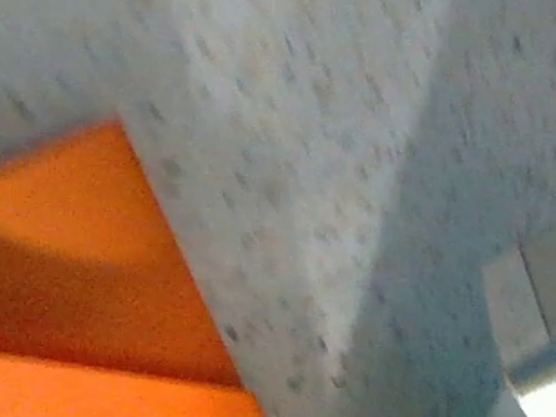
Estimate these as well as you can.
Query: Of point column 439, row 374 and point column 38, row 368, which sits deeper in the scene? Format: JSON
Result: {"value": "point column 439, row 374"}
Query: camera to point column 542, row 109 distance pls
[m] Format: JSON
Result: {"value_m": 0.201}
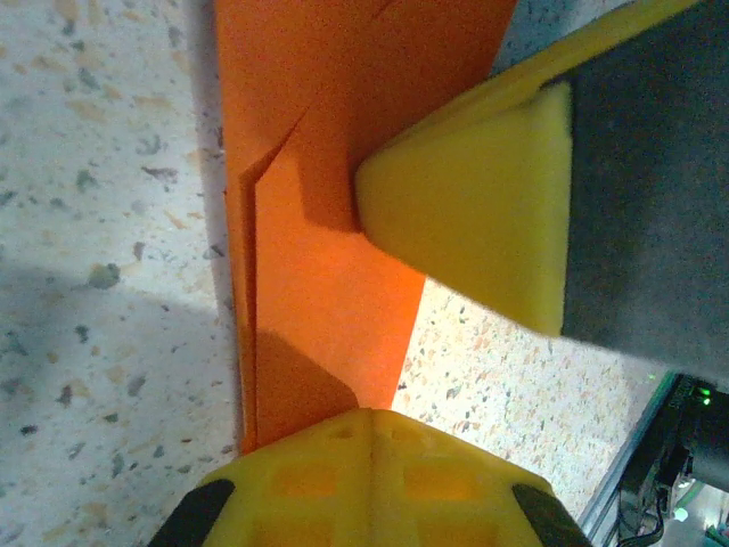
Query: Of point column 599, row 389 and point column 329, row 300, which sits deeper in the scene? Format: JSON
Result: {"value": "point column 599, row 389"}
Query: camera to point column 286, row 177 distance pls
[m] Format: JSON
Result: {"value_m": 0.070}
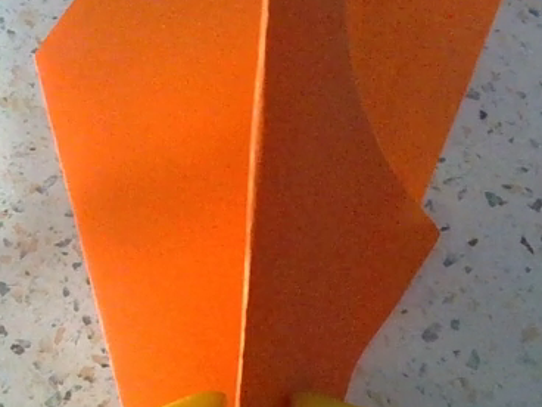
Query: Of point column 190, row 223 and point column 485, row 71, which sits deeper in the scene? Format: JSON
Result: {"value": "point column 485, row 71"}
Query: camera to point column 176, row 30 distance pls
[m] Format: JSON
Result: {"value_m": 0.137}
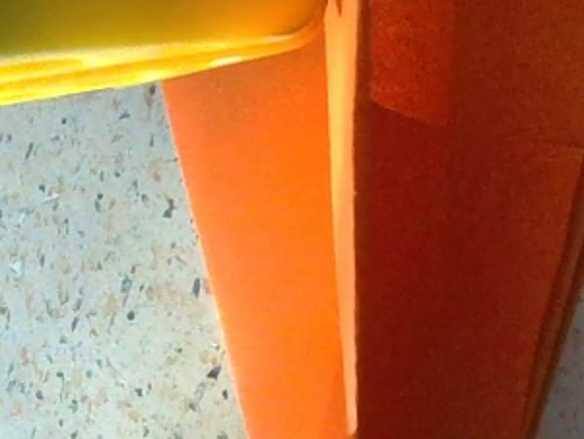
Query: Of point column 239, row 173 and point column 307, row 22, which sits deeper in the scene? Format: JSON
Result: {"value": "point column 239, row 173"}
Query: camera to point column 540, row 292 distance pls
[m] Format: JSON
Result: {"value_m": 0.085}
